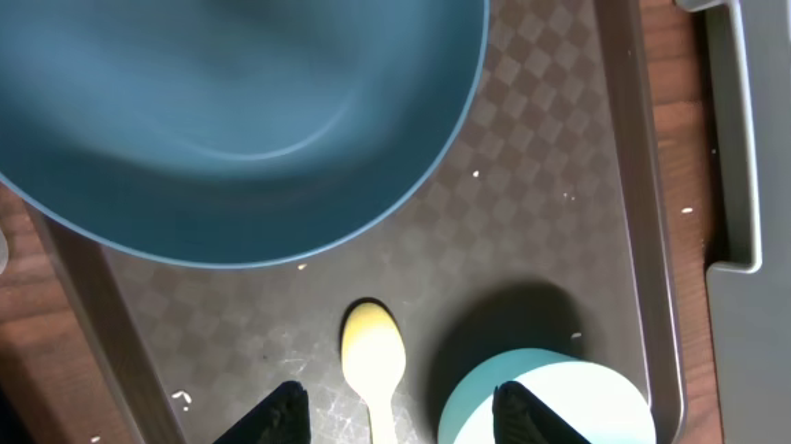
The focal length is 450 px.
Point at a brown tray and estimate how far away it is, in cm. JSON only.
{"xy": [514, 261], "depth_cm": 25.1}
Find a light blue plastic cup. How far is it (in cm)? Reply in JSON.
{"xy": [594, 398], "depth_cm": 25.0}
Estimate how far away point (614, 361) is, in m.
0.277
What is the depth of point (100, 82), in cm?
18.9
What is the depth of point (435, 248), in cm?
24.0
